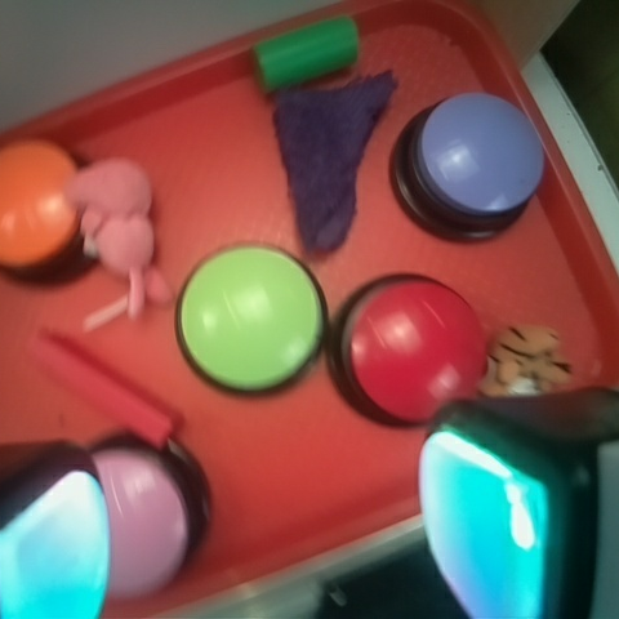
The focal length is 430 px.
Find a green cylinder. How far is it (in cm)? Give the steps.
Pixel: (306, 50)
Opposite edges: (300, 29), (317, 78)
Size in pixels = sqrt((317 - 300)^2 + (78 - 29)^2) = 52 px
True size ≈ 3.0 cm
Depth = focal length * true size / size in pixels = 430 * 3.0 / 52 = 24.8 cm
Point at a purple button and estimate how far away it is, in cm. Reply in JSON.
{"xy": [475, 156], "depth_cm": 22.9}
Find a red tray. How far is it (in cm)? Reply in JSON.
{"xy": [227, 154], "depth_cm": 27.0}
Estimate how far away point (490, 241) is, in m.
0.261
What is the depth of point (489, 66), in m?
0.267
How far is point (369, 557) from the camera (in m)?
0.236
